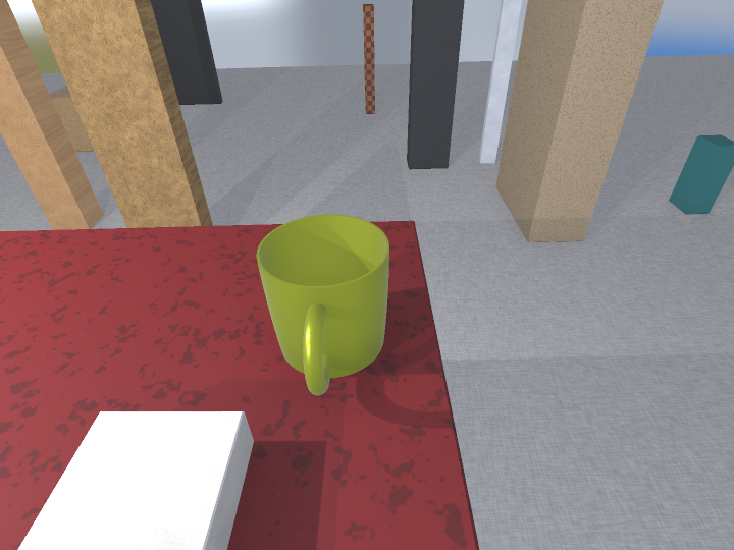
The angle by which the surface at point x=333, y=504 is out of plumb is 90°.
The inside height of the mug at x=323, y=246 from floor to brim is 7.7 cm.
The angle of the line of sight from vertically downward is 53°.
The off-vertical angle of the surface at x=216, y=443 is 90°.
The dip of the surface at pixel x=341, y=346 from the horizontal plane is 87°.
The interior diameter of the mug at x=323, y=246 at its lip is 7.8 cm.
